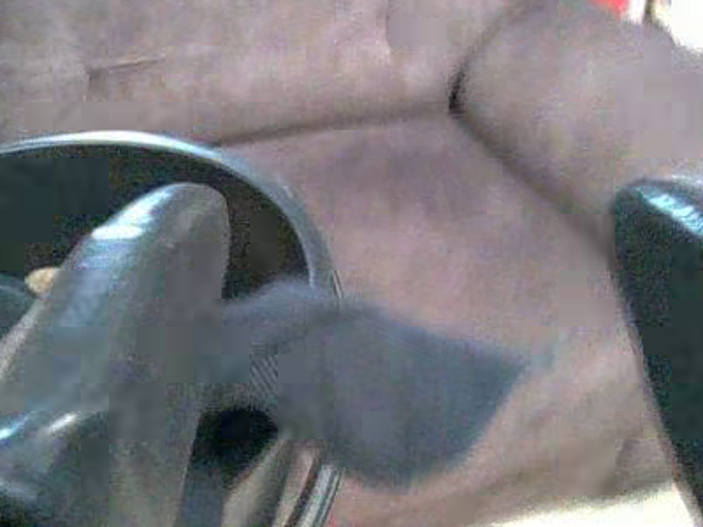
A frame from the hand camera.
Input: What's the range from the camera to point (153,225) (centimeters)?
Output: 8.2
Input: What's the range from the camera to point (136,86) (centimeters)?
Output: 95.3
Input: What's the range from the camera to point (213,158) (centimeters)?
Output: 39.1
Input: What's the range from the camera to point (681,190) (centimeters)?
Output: 8.8
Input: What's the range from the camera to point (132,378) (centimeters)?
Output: 6.3
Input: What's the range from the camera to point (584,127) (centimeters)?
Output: 86.6
